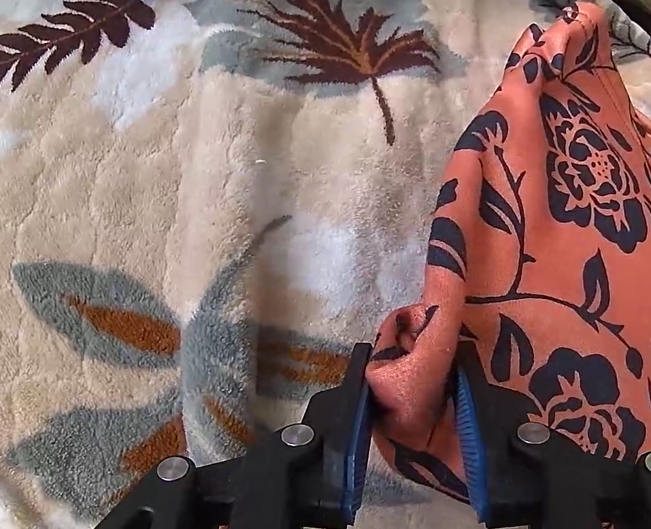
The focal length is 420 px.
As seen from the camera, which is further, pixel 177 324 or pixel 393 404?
pixel 177 324

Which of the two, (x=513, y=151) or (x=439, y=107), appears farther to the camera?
(x=439, y=107)

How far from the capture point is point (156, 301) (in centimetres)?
14.3

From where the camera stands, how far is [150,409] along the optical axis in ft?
0.42

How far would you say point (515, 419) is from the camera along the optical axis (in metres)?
0.08

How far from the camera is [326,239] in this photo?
0.536 feet

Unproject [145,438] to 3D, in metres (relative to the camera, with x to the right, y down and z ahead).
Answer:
(-0.062, 0.057, 0.125)

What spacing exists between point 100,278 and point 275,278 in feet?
0.22

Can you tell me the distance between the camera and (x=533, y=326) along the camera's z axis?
130 mm

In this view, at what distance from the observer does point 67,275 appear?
13.6cm

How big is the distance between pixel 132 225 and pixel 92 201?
0.070 ft

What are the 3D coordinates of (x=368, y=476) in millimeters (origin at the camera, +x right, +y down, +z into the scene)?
(12, 76, 138)

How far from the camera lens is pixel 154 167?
15.8 centimetres

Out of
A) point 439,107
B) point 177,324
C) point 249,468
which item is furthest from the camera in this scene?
point 439,107

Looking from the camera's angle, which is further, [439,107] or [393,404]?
[439,107]

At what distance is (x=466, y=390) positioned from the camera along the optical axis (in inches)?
3.66

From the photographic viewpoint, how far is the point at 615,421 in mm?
125

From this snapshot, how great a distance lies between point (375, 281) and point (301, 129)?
0.243 feet

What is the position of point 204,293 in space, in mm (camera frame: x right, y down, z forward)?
(-40, 9, 135)

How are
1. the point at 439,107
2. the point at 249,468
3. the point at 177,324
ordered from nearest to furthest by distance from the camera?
the point at 249,468
the point at 177,324
the point at 439,107

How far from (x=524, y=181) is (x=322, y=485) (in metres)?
0.13

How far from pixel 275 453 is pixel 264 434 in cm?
6.3

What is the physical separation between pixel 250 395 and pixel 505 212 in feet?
0.35
